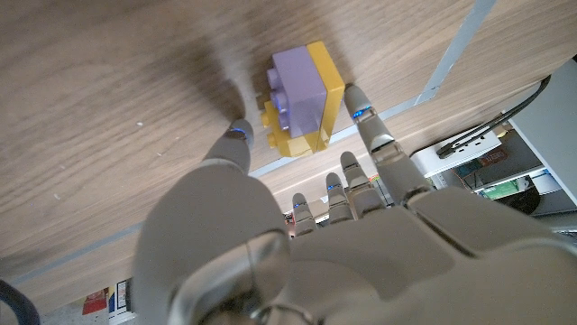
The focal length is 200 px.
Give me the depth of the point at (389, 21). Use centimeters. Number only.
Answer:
11.4
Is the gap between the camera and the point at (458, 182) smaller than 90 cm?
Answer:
no
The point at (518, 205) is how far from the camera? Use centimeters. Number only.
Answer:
144.7
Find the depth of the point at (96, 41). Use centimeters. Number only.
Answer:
7.7
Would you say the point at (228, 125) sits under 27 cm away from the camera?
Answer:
yes
